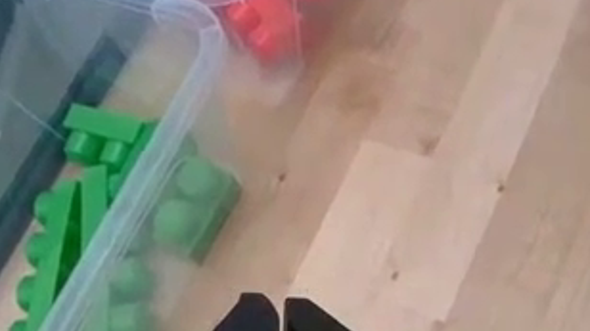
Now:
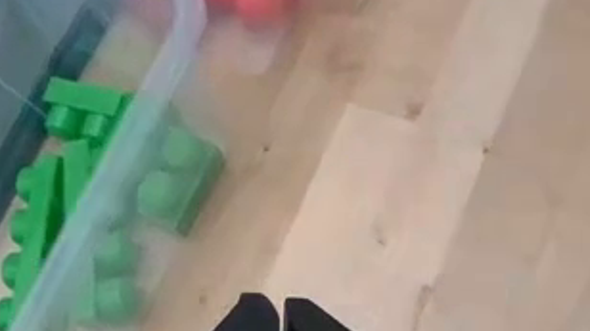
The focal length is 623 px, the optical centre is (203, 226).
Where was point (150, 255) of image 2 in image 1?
[164, 281]
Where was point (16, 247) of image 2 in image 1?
[31, 270]
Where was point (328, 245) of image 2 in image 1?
[341, 277]
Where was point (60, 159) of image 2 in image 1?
[78, 184]
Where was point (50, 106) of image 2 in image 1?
[70, 131]
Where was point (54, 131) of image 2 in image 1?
[73, 156]
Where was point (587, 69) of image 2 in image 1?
out of view
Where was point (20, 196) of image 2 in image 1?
[37, 219]
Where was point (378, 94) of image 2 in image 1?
[394, 129]
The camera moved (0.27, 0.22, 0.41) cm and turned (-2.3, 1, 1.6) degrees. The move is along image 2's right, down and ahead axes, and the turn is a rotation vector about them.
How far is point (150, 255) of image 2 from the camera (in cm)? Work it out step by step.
Same point in image 1: (164, 281)
Lens distortion: small
Without the rotation = (164, 281) rotated by (2.3, -1, -1.6) degrees = (154, 257)
Parallax in x = 154 − 150 = 4 px, too small to triangulate
Depth ≈ 39.4 cm
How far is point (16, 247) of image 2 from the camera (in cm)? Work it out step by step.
Same point in image 1: (31, 270)
Lens distortion: small
Without the rotation = (31, 270) rotated by (2.3, -1, -1.6) degrees = (21, 250)
Parallax in x = 21 − 16 = 5 px, too small to triangulate
Depth ≈ 45.7 cm
